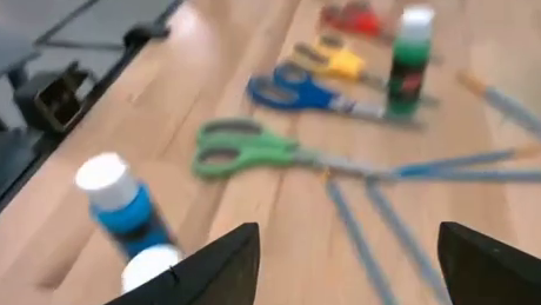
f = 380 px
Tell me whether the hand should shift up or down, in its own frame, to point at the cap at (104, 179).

It's down.

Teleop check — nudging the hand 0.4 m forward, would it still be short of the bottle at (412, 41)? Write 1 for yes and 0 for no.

0

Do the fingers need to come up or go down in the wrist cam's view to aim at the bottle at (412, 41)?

Up, in the camera frame.

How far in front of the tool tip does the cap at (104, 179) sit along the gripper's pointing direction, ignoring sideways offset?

0.098 m from the fingertips.

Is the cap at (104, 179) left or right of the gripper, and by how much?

0.125 m to the left, roughly.

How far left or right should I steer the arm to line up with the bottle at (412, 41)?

My estimate is 0.077 m to the right.

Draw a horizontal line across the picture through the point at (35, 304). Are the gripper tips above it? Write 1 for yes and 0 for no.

1.

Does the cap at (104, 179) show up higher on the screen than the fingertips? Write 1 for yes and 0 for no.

1.

